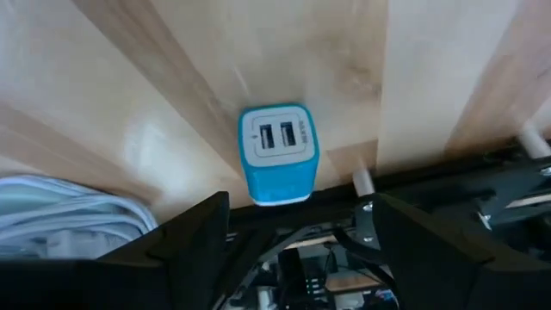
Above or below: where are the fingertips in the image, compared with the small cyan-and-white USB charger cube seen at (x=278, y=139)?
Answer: below
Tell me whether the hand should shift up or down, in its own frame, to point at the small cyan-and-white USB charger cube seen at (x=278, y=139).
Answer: up
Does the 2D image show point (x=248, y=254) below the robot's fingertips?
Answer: yes
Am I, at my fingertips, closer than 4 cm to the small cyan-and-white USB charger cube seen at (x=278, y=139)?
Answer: yes
